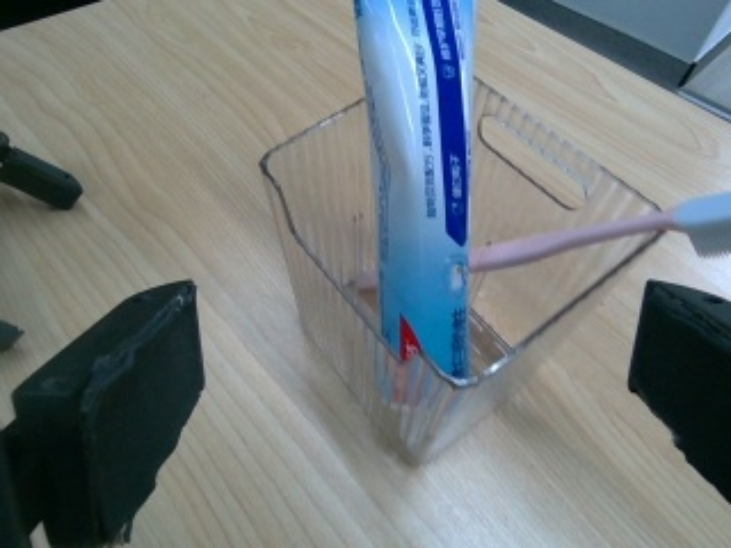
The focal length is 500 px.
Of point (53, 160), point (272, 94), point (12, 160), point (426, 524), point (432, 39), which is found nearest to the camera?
point (432, 39)

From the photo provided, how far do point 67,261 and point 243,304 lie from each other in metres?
0.106

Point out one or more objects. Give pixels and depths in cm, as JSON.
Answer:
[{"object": "tube", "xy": [419, 172], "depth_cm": 17.4}, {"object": "toothbrush", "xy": [629, 227], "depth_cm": 16.3}, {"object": "box", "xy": [346, 250], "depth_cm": 24.9}]

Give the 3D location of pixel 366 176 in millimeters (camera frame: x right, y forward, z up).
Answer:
(1, 222, 43)

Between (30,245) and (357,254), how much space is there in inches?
7.52

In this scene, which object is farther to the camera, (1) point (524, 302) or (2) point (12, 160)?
(2) point (12, 160)

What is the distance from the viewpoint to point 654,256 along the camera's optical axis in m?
0.293

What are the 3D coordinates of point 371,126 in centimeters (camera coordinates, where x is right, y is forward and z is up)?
(0.2, 19.2, 5.7)

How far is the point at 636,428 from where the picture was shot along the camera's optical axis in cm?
23.3

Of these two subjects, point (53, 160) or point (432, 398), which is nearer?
point (432, 398)

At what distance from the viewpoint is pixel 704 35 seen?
1.306 meters

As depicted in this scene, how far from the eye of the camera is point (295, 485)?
0.706 feet

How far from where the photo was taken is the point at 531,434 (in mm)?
230

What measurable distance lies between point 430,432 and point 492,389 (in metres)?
0.028

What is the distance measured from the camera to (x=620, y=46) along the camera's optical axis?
57.87 inches

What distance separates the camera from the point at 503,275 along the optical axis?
238 mm

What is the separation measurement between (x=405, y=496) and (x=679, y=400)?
0.157 meters

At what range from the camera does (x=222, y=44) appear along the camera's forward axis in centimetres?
41.0
